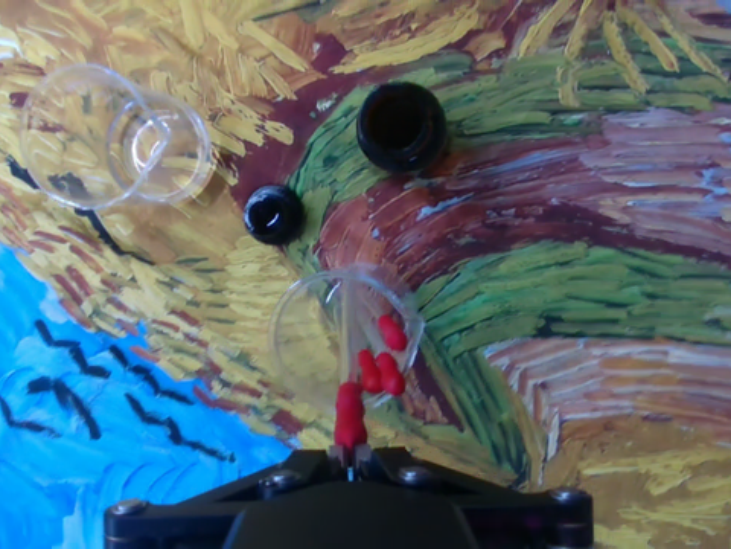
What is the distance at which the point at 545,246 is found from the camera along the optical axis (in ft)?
1.59

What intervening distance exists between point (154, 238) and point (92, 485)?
0.672 ft

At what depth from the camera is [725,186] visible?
0.46 metres

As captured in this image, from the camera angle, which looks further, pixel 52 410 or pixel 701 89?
pixel 52 410

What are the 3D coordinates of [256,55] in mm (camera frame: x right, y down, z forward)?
(-79, -158, 497)

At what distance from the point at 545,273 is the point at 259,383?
227 mm

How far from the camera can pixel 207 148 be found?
507mm

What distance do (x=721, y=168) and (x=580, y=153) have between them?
0.09 m

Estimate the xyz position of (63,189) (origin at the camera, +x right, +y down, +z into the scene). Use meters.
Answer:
(-0.230, -0.064, 0.525)

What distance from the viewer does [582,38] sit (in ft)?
1.53

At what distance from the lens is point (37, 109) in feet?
1.71

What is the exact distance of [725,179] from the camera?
463 millimetres

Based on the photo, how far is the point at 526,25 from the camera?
47.0cm

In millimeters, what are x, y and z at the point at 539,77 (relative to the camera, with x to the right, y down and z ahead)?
(119, -135, 472)

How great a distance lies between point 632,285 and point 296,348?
0.801 ft

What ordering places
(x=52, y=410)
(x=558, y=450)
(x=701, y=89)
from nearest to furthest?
1. (x=701, y=89)
2. (x=558, y=450)
3. (x=52, y=410)

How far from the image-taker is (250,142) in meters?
0.51

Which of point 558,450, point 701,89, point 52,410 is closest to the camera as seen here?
point 701,89

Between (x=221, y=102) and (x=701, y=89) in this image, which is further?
(x=221, y=102)

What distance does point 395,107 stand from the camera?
15.51 inches

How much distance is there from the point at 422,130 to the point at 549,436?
246 mm

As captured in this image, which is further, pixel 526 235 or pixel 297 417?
pixel 297 417

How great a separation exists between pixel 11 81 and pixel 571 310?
451 mm
